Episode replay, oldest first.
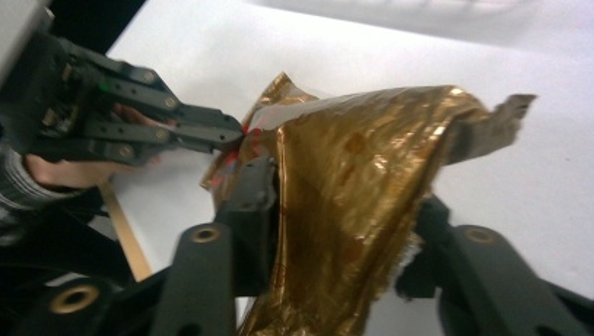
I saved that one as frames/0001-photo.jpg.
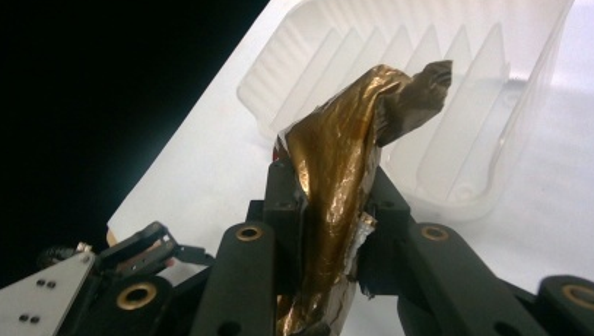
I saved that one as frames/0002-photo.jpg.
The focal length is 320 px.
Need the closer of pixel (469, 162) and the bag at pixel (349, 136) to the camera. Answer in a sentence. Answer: The bag at pixel (349, 136) is nearer the lens.
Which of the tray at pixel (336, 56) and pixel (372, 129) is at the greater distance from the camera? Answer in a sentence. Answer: The tray at pixel (336, 56), it's more distant.
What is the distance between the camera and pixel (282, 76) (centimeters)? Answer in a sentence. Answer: The camera is 33.5 cm from pixel (282, 76).
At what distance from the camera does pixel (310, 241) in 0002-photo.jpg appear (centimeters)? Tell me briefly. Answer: 8.0 cm.
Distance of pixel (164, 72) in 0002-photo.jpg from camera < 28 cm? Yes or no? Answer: no
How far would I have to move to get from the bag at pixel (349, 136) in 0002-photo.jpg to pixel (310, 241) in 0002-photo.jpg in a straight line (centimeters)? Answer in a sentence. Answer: My estimate is 2.9 cm.
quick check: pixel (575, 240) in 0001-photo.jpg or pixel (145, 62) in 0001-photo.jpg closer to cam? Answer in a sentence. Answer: Pixel (575, 240) in 0001-photo.jpg is nearer the lens.
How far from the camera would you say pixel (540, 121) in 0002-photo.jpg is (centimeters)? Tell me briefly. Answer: Estimated at 23.3 cm.
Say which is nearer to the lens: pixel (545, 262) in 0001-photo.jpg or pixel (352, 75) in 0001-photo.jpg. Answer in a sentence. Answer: That's pixel (545, 262) in 0001-photo.jpg.
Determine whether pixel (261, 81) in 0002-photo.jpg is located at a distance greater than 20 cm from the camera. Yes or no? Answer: yes
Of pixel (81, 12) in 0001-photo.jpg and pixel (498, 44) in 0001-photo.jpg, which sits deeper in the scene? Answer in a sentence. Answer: I think pixel (81, 12) in 0001-photo.jpg.
